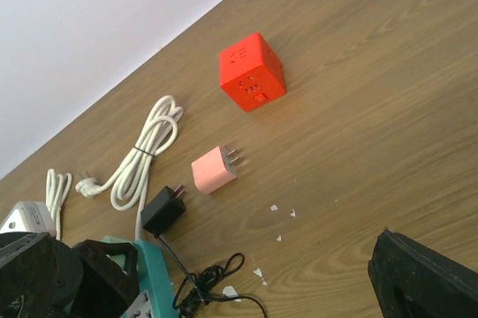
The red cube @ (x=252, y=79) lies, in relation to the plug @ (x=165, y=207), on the right side of it in the image.
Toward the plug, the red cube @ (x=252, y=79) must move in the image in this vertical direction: down.
